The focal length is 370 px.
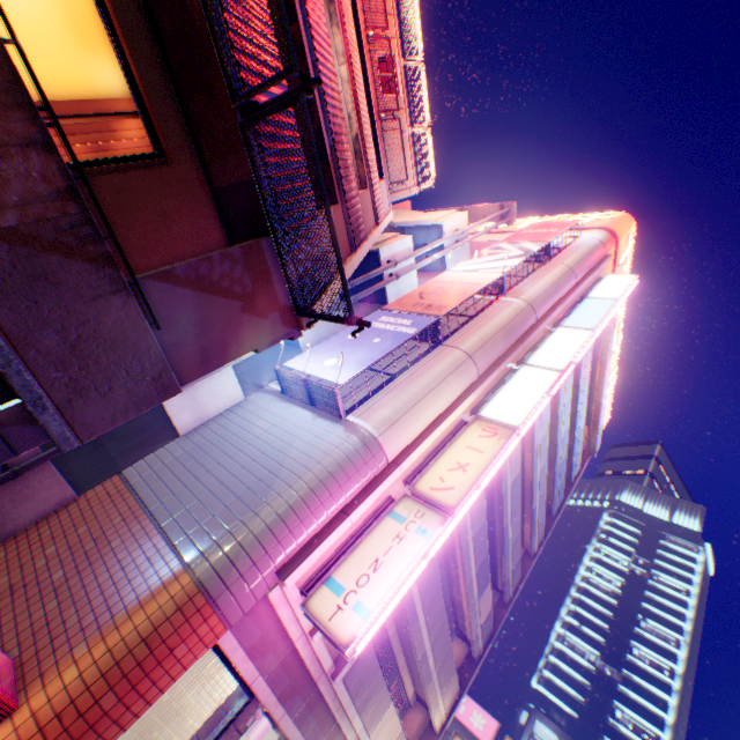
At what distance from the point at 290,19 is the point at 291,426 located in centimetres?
835

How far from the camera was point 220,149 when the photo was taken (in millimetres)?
4793

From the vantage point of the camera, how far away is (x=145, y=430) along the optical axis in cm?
1099

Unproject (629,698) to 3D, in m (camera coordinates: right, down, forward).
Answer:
(30.10, 38.15, 42.91)

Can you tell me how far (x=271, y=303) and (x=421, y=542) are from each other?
237 inches

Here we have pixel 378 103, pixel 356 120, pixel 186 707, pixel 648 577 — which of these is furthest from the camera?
pixel 648 577

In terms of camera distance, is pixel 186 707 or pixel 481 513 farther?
pixel 186 707

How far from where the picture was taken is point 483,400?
12109mm

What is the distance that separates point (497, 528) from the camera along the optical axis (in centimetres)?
1709

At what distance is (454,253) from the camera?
18344mm

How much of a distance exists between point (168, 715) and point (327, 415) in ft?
49.5

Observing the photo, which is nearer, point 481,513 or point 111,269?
point 111,269

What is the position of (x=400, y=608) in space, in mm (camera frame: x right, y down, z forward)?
(1025, 7991, 12383)

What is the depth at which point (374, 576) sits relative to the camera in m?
7.54

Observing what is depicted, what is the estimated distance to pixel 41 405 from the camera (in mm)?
3441

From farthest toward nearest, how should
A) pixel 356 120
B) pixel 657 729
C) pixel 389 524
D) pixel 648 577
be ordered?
pixel 648 577, pixel 657 729, pixel 356 120, pixel 389 524

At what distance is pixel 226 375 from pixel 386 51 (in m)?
12.7

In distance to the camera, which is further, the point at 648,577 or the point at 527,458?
the point at 648,577

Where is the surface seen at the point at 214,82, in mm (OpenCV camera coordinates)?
(-1791, -3309, 4262)

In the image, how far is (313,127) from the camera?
7.36 meters

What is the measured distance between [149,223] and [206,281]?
1.40 m

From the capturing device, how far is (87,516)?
8195mm

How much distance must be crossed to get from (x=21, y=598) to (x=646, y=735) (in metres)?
60.9
